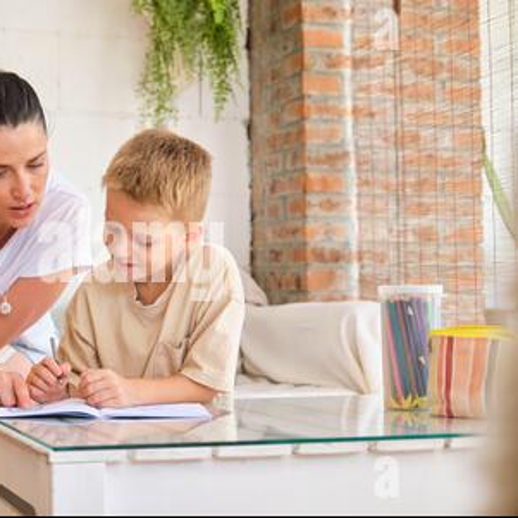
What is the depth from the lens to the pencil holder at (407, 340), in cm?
211.3
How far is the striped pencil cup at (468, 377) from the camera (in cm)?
201.1
